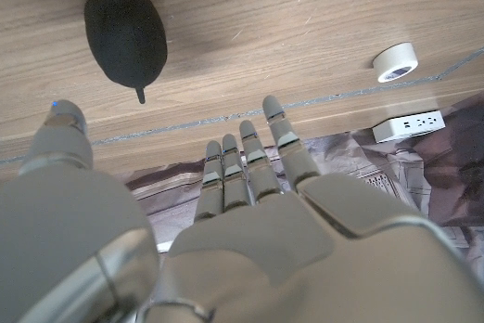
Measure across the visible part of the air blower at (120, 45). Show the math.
Actual span ≈ 4.9 cm
Edge pixels: (90, 49), (166, 40)
Apparent span = √((166 - 90)² + (49 - 40)²) = 77 px
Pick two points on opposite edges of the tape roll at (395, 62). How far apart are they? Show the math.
Actual span ≈ 3.9 cm
Edge pixels: (390, 47), (400, 77)
Apparent span = √((400 - 390)² + (77 - 47)²) = 32 px
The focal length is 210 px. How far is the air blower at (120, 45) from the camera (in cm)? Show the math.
Distance from the camera = focal length × actual span / apparent span = 210 × 4.9 / 77 = 13.4 cm
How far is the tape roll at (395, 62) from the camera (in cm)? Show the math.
Distance from the camera = focal length × actual span / apparent span = 210 × 3.9 / 32 = 25.6 cm
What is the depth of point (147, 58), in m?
0.145
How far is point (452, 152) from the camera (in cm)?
60.6
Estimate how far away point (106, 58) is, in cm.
13.8
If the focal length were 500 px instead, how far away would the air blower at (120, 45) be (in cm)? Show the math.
Distance from the camera = focal length × actual span / apparent span = 500 × 4.9 / 77 = 31.8 cm
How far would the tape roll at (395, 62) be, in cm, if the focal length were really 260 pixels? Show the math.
Distance from the camera = focal length × actual span / apparent span = 260 × 3.9 / 32 = 31.7 cm
